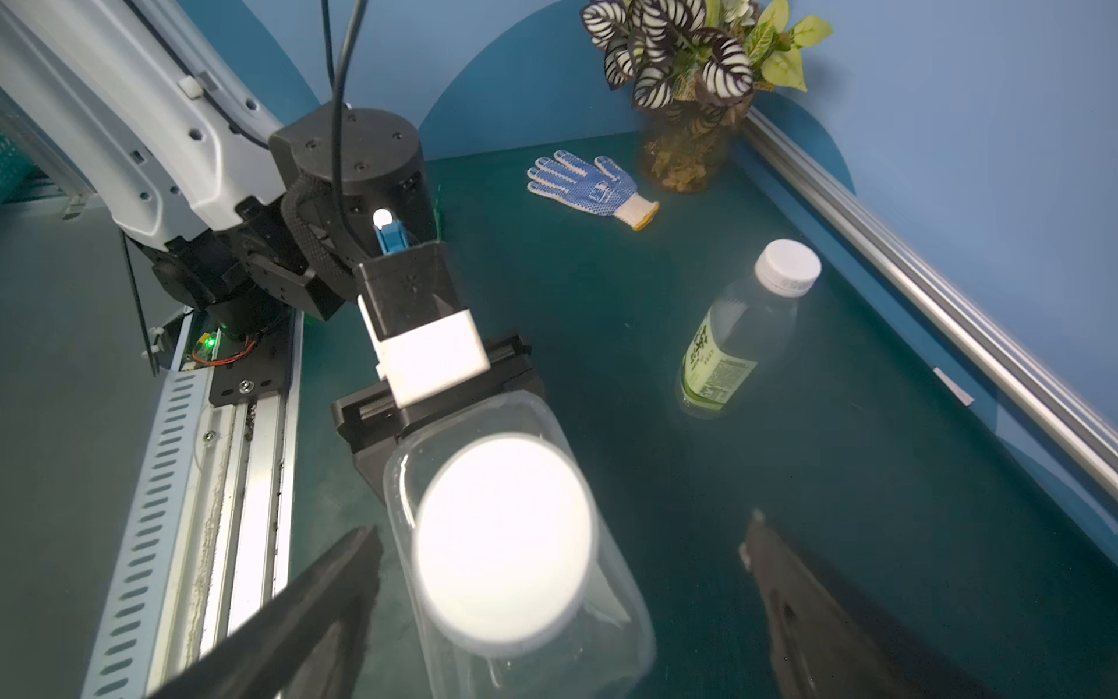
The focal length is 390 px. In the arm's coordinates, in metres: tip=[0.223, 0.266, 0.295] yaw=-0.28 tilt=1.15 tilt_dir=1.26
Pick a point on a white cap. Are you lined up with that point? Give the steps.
White cap: pixel (505, 548)
Spot straight below the gripper: (581, 554)
Error right in the picture ≈ -0.018 m
Error up in the picture ≈ -0.003 m
Picture right, in the arm's axes = (cos(yaw), sin(yaw)) = (cos(-0.28), sin(-0.28)) = (0.961, -0.276)
Picture up, in the arm's axes = (-sin(yaw), cos(yaw)) = (0.276, 0.961)
Move = error right × picture right + error up × picture up = -0.018 × (0.961, -0.276) + (-0.003) × (0.276, 0.961) = (-0.018, 0.002) m
Target = tip + move = (0.223, 0.266) + (-0.018, 0.002) = (0.205, 0.268) m
Length of the move = √((-0.018)² + 0.002²) = 0.018 m
Lined up (within 0.02 m)? 0.018 < 0.02, so yes
